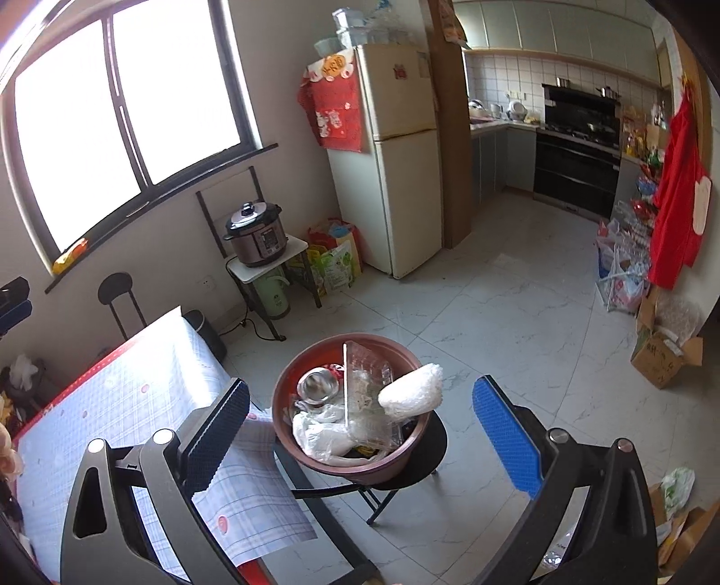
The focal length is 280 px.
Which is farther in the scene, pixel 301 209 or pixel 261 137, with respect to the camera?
pixel 301 209

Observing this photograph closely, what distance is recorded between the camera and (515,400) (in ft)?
3.29

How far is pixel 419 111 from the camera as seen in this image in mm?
1202

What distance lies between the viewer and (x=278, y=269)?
1556 mm

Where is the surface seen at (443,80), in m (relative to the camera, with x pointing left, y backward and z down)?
(-0.485, -1.165, -1.253)

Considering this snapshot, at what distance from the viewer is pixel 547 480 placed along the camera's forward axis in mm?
48

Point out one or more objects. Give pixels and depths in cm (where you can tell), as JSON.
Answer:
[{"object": "clear plastic tray", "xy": [365, 383]}, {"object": "crumpled white plastic bag", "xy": [324, 432], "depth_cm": 36.1}, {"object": "small black stool", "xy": [428, 450], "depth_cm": 55.9}, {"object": "shiny metal cup", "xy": [317, 383], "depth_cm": 42.0}, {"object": "white padded roll", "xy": [412, 387], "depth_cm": 35.9}]

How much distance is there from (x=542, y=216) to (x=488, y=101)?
165.1cm

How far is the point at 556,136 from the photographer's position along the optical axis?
5.835ft

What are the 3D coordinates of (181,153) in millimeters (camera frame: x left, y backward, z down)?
(1008, -1175, -826)

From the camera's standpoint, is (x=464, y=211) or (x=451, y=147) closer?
(x=451, y=147)

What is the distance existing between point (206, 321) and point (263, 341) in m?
0.35

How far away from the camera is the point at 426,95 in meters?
1.17

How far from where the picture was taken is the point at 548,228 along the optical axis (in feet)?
6.41

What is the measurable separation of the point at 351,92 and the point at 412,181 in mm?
592

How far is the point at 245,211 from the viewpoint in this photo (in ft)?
3.94

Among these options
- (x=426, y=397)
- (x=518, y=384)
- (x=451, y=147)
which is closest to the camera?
(x=426, y=397)

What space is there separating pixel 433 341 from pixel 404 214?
2.317 ft
